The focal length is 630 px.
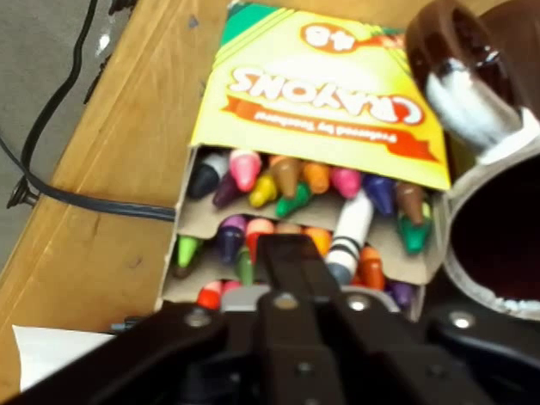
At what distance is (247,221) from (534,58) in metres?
0.09

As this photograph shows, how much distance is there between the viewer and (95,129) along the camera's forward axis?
29.5cm

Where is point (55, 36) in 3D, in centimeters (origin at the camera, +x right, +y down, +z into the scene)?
(-40.2, -31.3, 114.1)

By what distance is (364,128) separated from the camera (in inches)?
7.57

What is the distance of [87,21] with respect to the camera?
1117 millimetres

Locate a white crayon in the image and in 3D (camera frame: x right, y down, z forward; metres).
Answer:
(357, 214), at (0.024, 0.003, 0.184)

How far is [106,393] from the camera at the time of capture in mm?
95

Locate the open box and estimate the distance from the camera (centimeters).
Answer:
[328,100], 20.1 centimeters

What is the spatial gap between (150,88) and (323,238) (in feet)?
0.41

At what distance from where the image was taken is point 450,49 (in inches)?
6.61

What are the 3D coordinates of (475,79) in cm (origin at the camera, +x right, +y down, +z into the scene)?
(5.0, -3.0, 16.6)

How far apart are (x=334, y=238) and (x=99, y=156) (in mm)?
161

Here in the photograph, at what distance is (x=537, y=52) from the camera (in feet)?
0.62

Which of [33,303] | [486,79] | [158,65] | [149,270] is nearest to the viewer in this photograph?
[486,79]

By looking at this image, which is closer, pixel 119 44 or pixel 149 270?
pixel 119 44

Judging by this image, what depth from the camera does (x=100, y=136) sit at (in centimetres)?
29.5

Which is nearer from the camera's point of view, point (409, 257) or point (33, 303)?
point (409, 257)

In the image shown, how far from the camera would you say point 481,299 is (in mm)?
210
